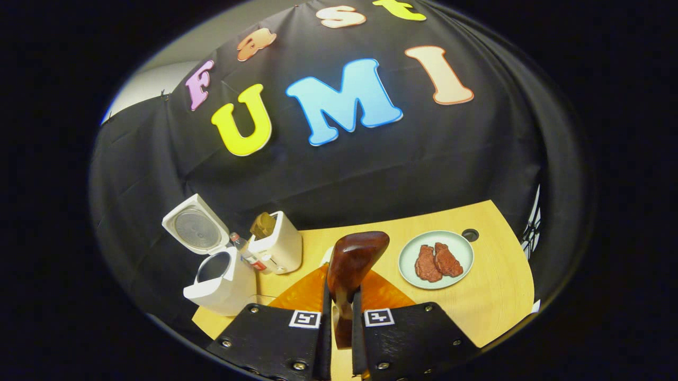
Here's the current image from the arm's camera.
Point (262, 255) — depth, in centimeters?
Roughly 49.4 cm.

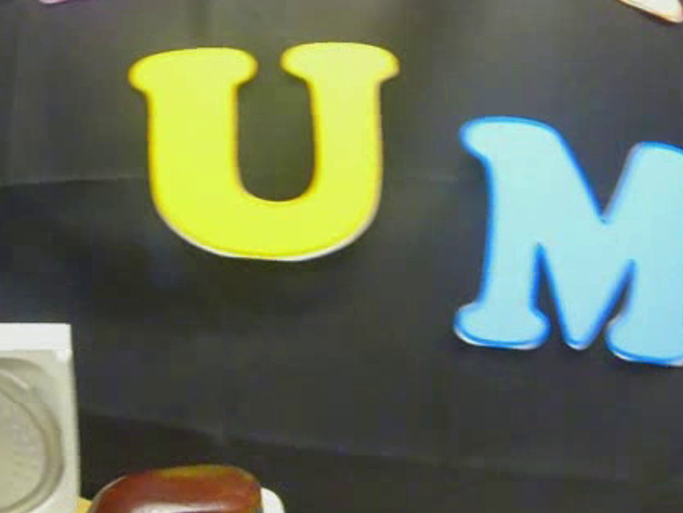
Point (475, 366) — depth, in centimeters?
Roughly 70.3 cm.

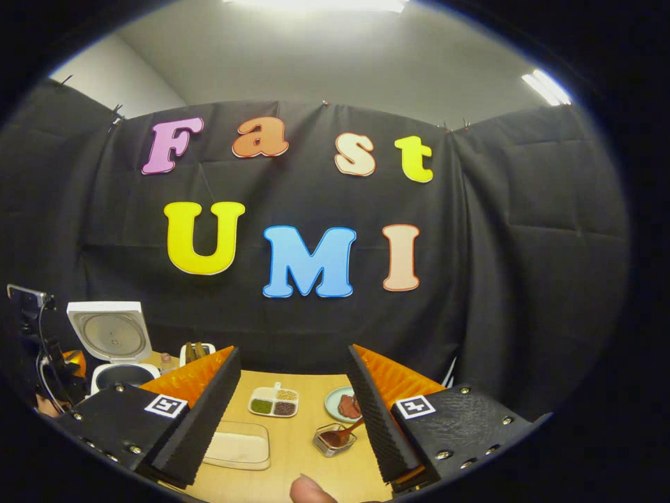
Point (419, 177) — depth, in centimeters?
Roughly 96.2 cm.

